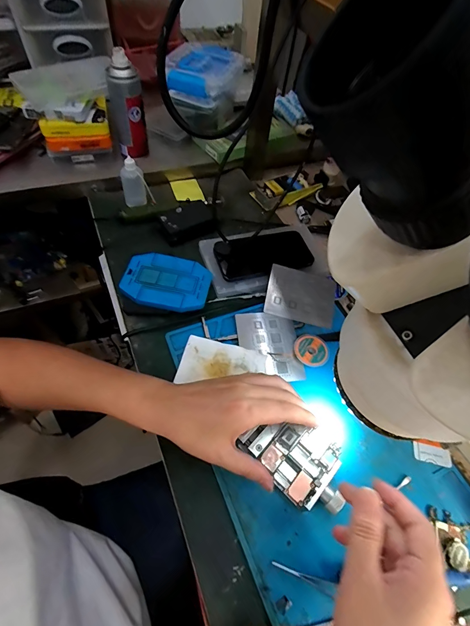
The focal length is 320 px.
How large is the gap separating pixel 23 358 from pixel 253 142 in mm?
515

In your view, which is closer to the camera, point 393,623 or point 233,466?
point 393,623

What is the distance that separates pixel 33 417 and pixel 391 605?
1.12m

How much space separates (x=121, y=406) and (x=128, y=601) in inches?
8.61

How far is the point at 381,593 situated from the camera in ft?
0.67

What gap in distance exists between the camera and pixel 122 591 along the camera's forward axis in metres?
0.34

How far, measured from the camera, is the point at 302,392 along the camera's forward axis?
0.39m

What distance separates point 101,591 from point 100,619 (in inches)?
0.91

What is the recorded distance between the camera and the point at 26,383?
32.3 centimetres

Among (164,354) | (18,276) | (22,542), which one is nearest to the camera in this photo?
(22,542)

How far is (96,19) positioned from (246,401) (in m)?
0.73

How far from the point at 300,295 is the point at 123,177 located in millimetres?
334

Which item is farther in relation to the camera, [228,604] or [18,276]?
[18,276]

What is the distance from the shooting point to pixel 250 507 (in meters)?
0.32

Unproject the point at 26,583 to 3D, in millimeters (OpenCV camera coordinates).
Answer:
(-164, 213, 249)

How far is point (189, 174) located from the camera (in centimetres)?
59.9

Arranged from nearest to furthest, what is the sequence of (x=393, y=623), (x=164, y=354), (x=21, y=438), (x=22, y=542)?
(x=393, y=623), (x=22, y=542), (x=164, y=354), (x=21, y=438)

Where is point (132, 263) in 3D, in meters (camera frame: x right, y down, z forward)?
(-0.145, -0.070, 0.449)

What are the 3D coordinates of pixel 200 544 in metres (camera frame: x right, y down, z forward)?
(-0.032, 0.217, 0.297)

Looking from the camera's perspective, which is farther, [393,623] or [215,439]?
[215,439]

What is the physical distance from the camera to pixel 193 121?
589 millimetres

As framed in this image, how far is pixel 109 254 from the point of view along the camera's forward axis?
0.49m

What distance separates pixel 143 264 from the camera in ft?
1.48
